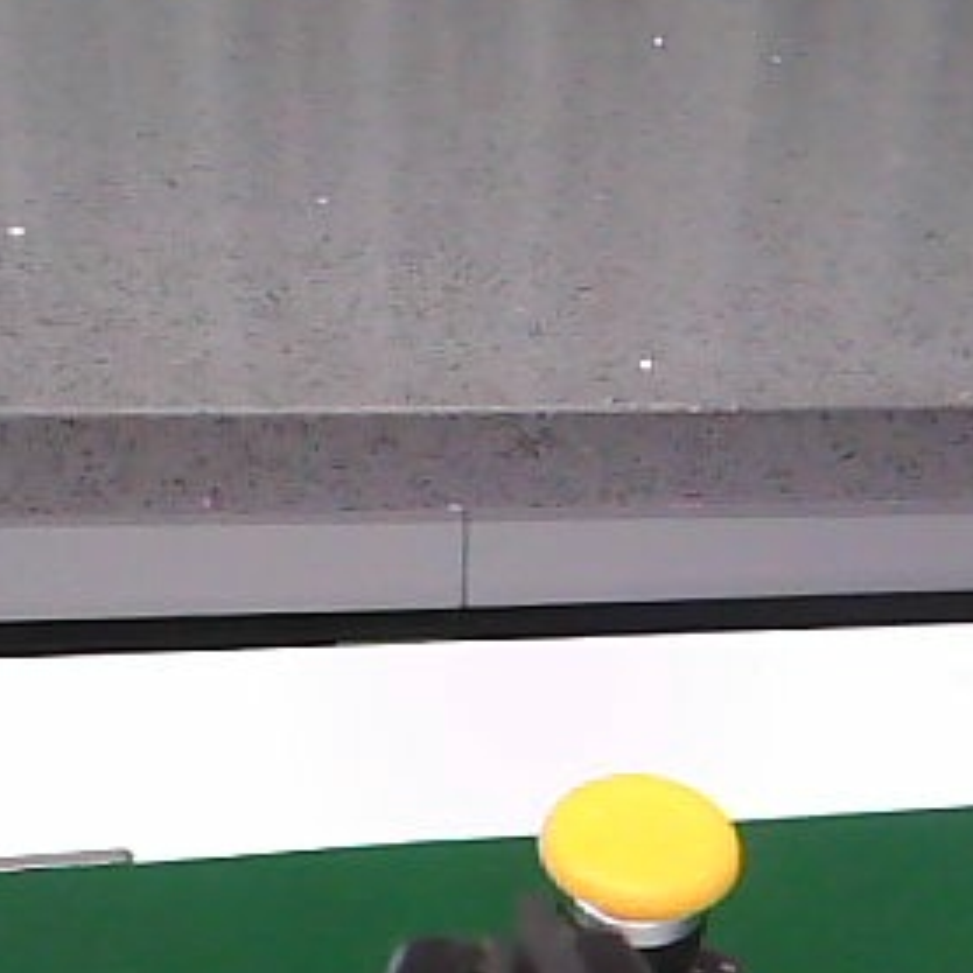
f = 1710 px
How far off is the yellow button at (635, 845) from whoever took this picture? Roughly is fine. 32cm
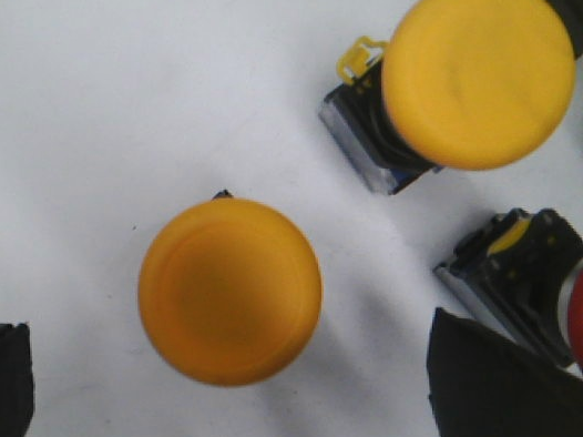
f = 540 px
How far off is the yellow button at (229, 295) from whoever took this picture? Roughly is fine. 11cm
